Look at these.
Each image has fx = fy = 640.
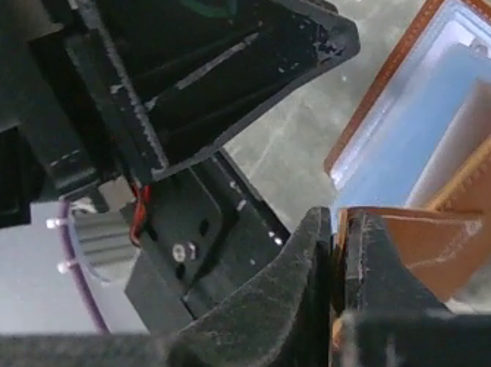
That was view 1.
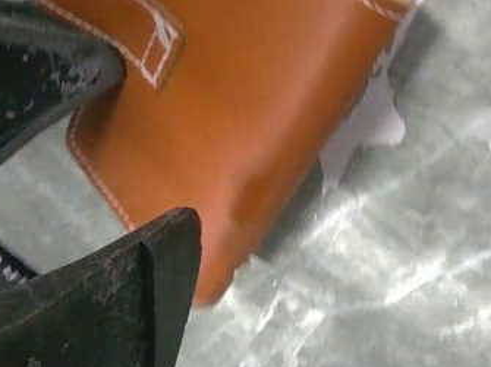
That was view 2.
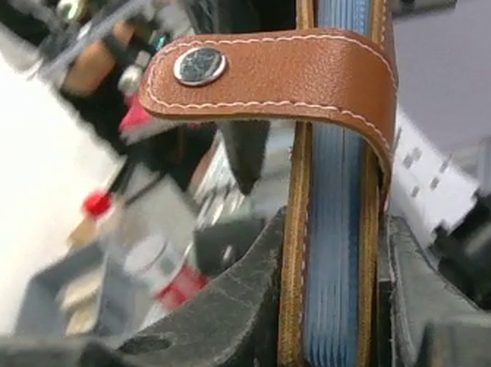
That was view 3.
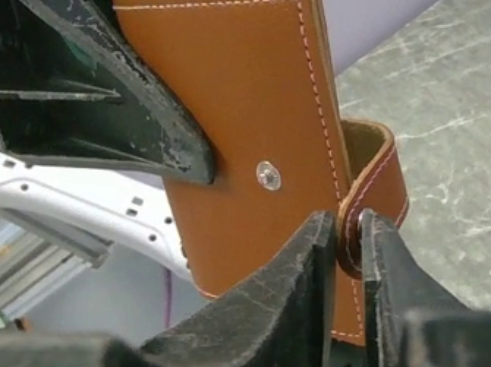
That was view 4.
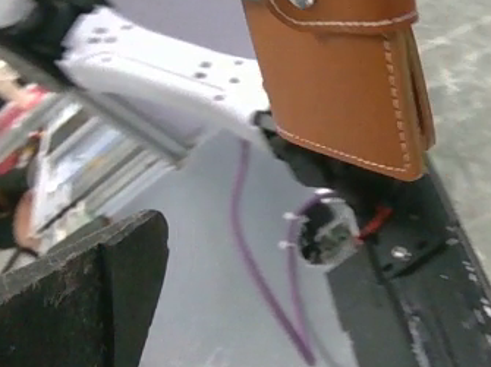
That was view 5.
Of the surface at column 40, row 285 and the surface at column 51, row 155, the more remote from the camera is the surface at column 51, row 155.
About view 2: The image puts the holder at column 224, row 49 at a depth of 15.7 centimetres.
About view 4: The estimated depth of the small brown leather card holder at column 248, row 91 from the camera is 17.1 centimetres.
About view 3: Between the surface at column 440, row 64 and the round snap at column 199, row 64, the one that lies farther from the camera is the surface at column 440, row 64.
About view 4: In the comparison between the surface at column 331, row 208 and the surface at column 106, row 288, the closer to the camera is the surface at column 331, row 208.
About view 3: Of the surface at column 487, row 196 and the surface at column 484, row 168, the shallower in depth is the surface at column 487, row 196.
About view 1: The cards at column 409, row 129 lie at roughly 23.5 centimetres from the camera.
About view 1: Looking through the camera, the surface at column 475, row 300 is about 24.4 centimetres away.
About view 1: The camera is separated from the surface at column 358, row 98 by 28.1 centimetres.
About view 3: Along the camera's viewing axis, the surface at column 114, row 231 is 81.2 centimetres out.
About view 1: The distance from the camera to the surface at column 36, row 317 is 53.8 centimetres.
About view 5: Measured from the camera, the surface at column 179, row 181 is 85.0 centimetres away.
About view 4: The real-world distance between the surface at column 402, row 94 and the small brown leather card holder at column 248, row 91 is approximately 57.1 centimetres.
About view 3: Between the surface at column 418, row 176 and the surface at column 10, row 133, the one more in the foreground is the surface at column 418, row 176.
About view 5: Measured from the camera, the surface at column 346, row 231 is 58.6 centimetres away.
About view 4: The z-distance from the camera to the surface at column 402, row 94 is 70.8 centimetres.
